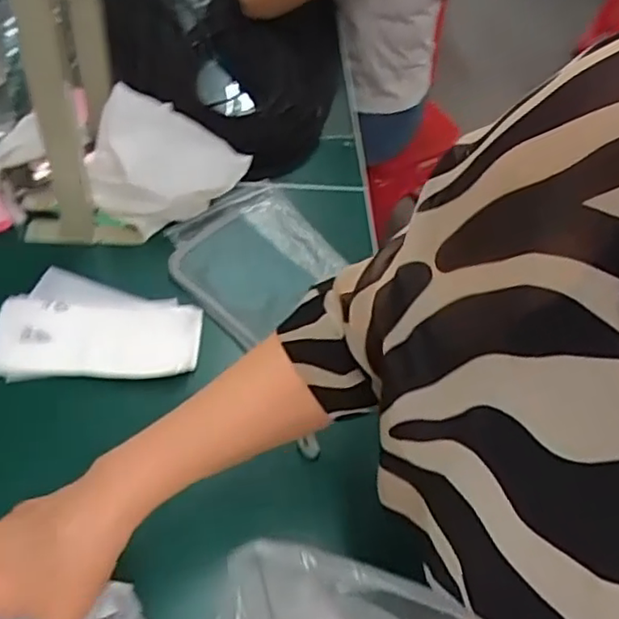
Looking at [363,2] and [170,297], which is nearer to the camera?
[170,297]

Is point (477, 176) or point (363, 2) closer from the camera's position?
point (477, 176)

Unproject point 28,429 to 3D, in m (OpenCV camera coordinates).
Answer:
(-0.304, 0.128, 0.679)

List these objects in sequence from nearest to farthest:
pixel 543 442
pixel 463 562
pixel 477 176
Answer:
pixel 543 442 → pixel 477 176 → pixel 463 562

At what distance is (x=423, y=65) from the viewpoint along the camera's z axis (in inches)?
46.20

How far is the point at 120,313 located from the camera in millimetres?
622

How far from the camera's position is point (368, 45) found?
1.063 metres

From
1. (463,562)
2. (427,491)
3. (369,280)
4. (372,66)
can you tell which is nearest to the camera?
(463,562)

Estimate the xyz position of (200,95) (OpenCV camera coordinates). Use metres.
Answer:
(-0.164, -0.322, 0.909)

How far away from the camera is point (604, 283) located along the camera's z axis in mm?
219

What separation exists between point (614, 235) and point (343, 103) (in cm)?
96.6

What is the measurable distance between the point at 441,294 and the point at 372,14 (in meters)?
0.887

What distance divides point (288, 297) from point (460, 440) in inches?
14.79

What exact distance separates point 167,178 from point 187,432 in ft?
1.188

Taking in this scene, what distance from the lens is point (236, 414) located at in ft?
1.334

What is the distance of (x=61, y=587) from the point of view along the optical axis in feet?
1.212

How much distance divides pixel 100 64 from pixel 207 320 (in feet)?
1.132

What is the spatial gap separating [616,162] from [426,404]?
0.161m

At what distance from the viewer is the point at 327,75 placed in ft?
3.480

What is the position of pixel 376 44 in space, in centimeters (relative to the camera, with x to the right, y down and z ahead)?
(11.7, -46.7, 107.1)

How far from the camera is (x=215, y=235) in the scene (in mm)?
692

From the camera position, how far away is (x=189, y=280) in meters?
0.650

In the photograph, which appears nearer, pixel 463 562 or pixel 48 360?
pixel 463 562
